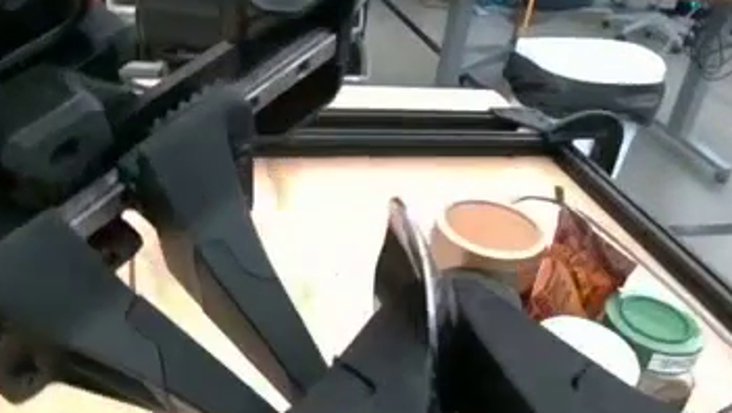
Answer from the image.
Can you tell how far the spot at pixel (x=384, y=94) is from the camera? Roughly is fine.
about 31 inches
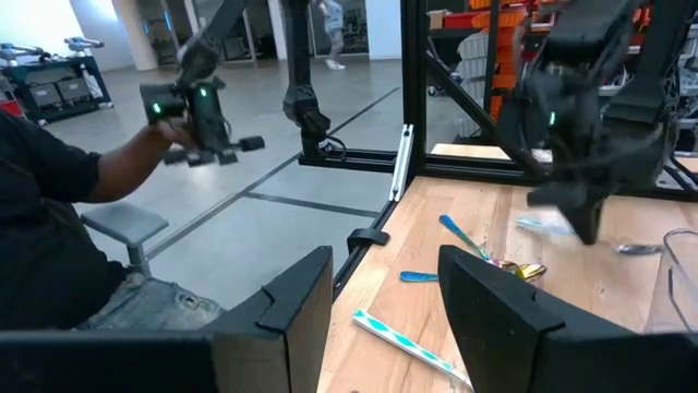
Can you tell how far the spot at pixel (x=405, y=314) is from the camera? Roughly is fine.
about 16 inches
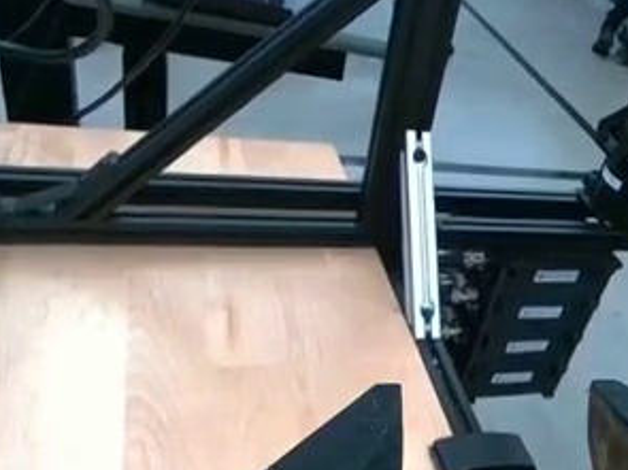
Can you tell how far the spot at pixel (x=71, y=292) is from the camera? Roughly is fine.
about 19 inches
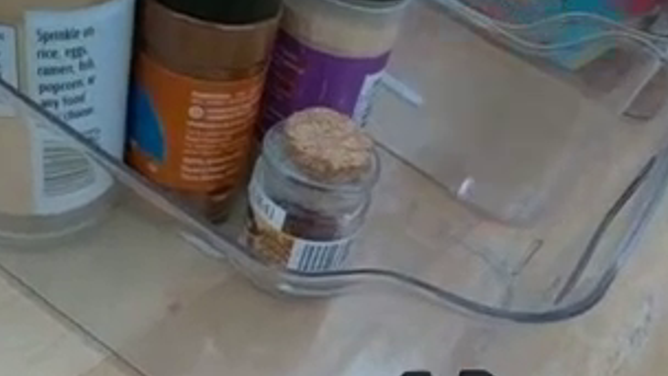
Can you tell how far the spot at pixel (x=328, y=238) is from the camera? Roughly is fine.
about 10 inches
